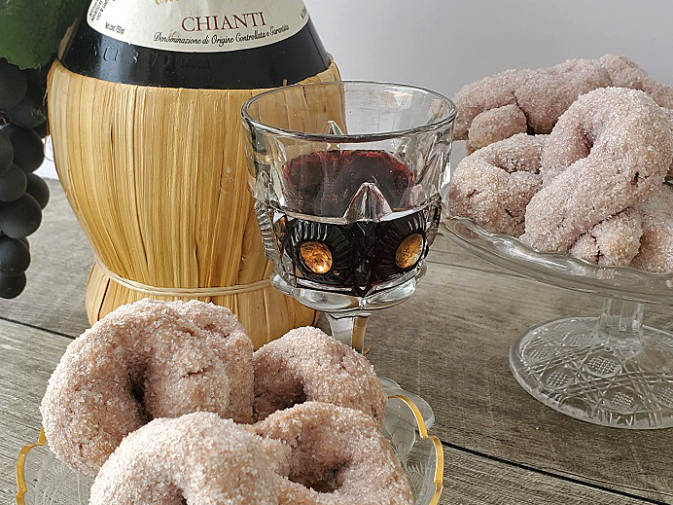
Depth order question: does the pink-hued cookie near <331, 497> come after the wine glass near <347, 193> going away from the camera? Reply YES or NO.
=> NO.
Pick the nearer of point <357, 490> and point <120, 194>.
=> Point <357, 490>.
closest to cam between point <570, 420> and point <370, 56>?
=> Point <570, 420>.
